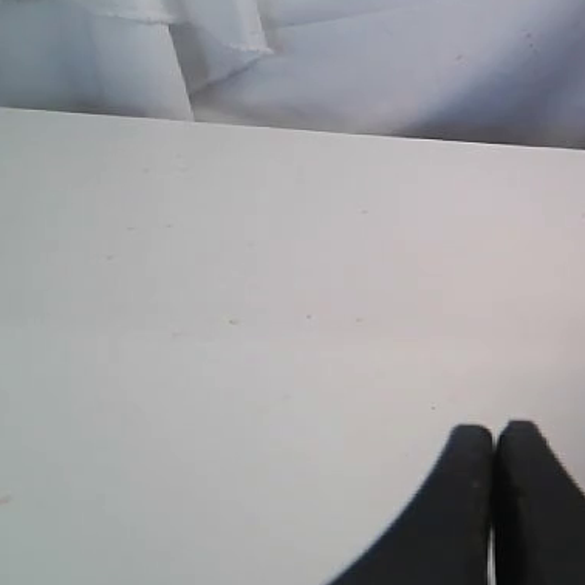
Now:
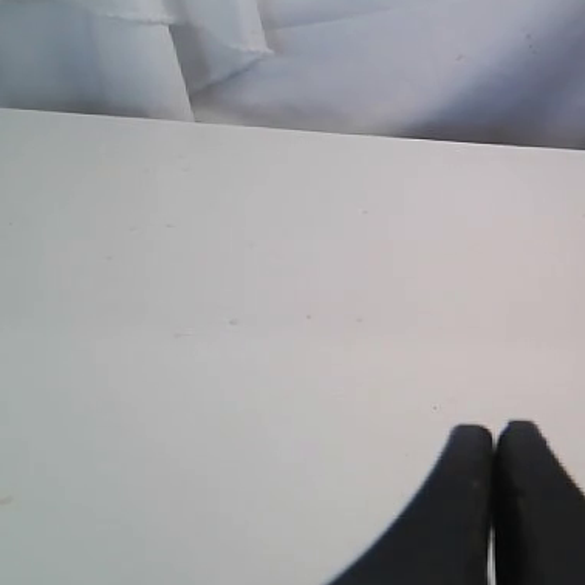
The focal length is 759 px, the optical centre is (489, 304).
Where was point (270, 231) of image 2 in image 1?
[268, 232]
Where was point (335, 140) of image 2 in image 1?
[333, 140]
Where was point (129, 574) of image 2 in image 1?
[125, 579]
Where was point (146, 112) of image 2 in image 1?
[145, 111]
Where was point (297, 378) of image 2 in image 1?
[294, 381]
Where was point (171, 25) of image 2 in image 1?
[170, 24]
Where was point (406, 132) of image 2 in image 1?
[406, 132]
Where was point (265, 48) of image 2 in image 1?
[265, 48]
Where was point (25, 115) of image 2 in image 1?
[24, 115]
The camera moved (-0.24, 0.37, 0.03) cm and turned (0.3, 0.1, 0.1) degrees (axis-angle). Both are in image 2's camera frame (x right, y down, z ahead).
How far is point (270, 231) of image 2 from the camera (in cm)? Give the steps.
Same point in image 1: (268, 232)
Lens distortion: small
With the camera's turn undone = (268, 232) rotated by (-0.3, -0.1, -0.1) degrees = (267, 236)
Shift in y = 236 - 231 = 5 px, too small to triangulate
Depth ≈ 53.3 cm
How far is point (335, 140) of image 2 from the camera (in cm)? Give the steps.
Same point in image 1: (333, 140)
Lens distortion: small
With the camera's turn undone = (333, 140) rotated by (-0.3, -0.1, -0.1) degrees = (332, 144)
Shift in y = 144 - 140 = 4 px, too small to triangulate
Depth ≈ 67.4 cm
